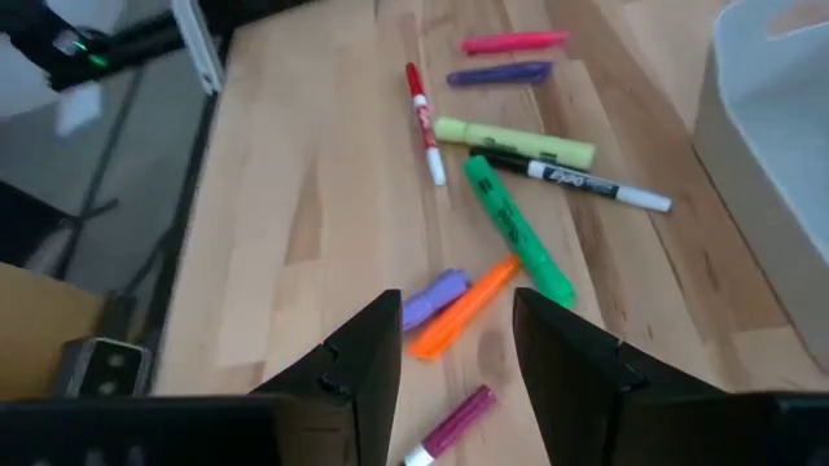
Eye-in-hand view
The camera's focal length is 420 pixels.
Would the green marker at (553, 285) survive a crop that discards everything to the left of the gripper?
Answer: Yes.
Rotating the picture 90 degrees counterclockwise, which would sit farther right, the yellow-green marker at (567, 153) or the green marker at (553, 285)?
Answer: The green marker.
